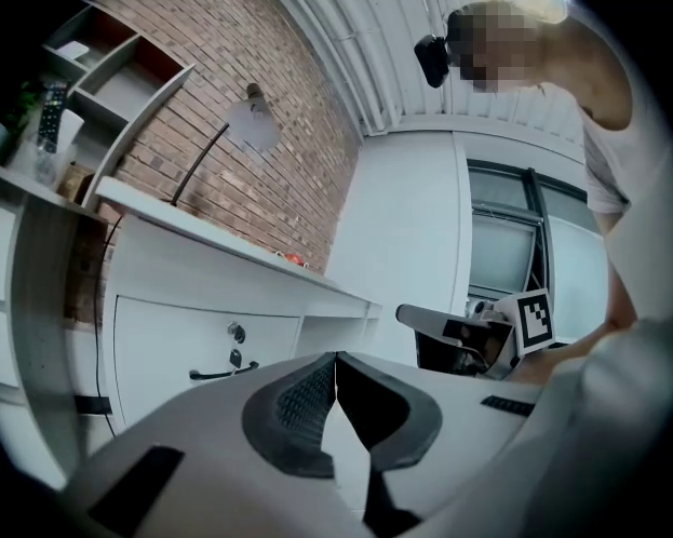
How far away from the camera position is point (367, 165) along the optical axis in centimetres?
161.3

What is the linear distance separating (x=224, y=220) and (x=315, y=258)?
0.770 metres

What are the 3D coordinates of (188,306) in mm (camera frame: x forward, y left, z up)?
(149, 172, -43)

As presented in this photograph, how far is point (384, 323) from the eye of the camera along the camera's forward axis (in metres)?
1.122

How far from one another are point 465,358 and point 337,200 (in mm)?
1514

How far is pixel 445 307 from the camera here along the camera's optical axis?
989mm

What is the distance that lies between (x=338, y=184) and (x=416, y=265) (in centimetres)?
99.3

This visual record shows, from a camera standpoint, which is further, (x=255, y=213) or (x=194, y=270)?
(x=255, y=213)

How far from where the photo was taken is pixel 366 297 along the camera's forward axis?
508mm

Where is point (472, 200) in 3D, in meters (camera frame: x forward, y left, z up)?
(1.304, -1.367, 0.693)

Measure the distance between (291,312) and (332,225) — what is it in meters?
1.240

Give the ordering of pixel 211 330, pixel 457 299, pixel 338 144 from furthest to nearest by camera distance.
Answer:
pixel 338 144 → pixel 457 299 → pixel 211 330

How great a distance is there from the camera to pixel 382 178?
58.31 inches

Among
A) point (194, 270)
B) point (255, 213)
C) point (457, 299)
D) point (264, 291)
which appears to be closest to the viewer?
point (194, 270)

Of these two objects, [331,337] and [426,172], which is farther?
[426,172]

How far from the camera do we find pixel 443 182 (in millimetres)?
1226

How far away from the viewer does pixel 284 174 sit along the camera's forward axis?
879 mm

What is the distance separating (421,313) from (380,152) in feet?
6.622

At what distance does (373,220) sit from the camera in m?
1.396

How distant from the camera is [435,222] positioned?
46.07 inches

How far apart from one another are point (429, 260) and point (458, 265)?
216mm

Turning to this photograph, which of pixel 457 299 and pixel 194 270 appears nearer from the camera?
pixel 194 270

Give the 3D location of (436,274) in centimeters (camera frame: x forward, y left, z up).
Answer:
(107.1, -72.1, -4.1)
